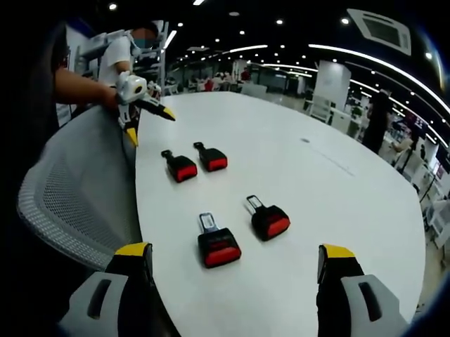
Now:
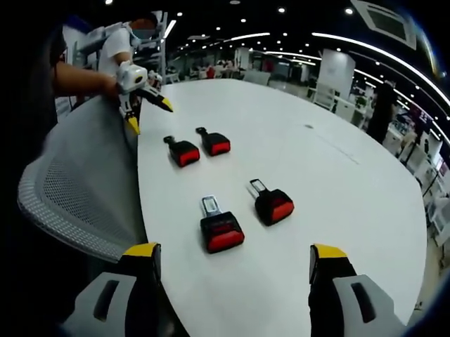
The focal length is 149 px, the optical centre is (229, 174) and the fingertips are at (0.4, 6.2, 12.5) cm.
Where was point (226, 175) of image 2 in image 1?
[223, 191]
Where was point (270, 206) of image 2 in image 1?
[266, 222]
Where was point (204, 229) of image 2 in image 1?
[201, 244]
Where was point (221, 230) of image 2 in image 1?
[218, 246]
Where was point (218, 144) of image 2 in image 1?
[215, 161]
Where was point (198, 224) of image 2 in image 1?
[196, 240]
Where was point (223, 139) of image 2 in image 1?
[221, 155]
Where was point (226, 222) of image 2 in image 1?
[223, 239]
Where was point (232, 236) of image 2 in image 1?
[229, 251]
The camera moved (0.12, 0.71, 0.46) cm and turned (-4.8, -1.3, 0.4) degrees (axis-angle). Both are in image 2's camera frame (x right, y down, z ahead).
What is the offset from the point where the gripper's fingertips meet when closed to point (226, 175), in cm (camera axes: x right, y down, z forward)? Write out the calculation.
Match in image 1: (223, 191)
Lens distortion: small
Corrected for the turn = (223, 191) rotated by (4.8, 1.3, -0.4) degrees = (226, 178)
Disparity in y = 178 - 175 = 3 px, too small to triangulate
Depth ≈ 29.8 cm
Right of the camera = (x - centre x) * depth / focal length = (226 - 229) * 29.8 / 149 = -0.6 cm
Down from the camera = (y - centre y) * depth / focal length = (175 - 174) * 29.8 / 149 = 0.2 cm
From the fingertips = (right, down, depth) - fingertips = (-0.6, 0.2, 29.8) - (0.4, 6.2, 12.5) = (-1.0, -6.0, 17.3) cm
Between the fingers? no
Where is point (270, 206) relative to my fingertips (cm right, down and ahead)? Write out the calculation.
Match in image 1: (266, 222)
Lens distortion: small
Corrected for the turn = (266, 222) rotated by (4.8, 1.3, -0.4) degrees = (269, 209)
Disparity in y = 209 - 206 = 3 px, too small to triangulate
Depth ≈ 21.0 cm
Right of the camera ≈ 6.0 cm
Down from the camera ≈ 4.7 cm
From the fingertips = (right, down, depth) - fingertips = (6.0, 4.7, 21.0) - (0.4, 6.2, 12.5) = (5.6, -1.5, 8.5) cm
Between the fingers? no
